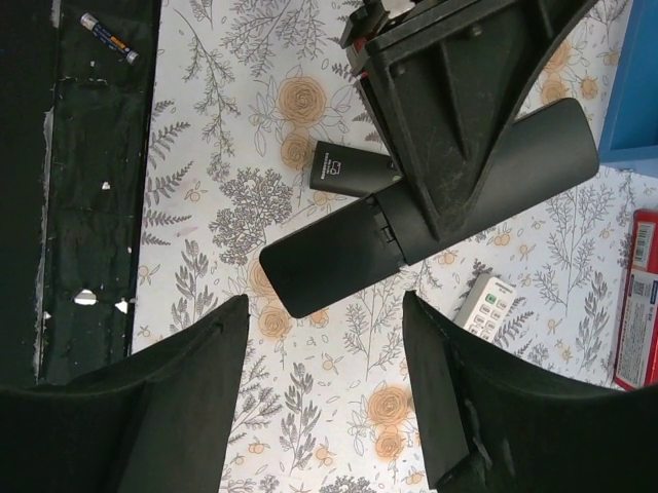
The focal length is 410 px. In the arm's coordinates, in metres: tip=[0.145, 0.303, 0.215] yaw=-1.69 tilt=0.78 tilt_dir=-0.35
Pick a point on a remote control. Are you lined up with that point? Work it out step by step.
Remote control: pixel (483, 312)
Where the gripper would land if lowered vertically: (309, 284)
Offset right in the picture ≈ 0.187 m
Offset up in the picture ≈ -0.063 m
Picture right, in the arm's axes = (cos(yaw), sin(yaw)) = (cos(-1.69), sin(-1.69)) = (-0.119, -0.993)
Picture up, in the arm's axes = (-sin(yaw), cos(yaw)) = (0.993, -0.119)
Move = offset right × picture right + offset up × picture up = 0.187 × (-0.119, -0.993) + (-0.063) × (0.993, -0.119) = (-0.085, -0.178) m
New position = tip + move = (0.145, 0.303) + (-0.085, -0.178) = (0.060, 0.125) m
Distance to move = √((-0.085)² + (-0.178)²) = 0.197 m
Lined up (within 0.02 m)? 0.197 ≥ 0.02, so no
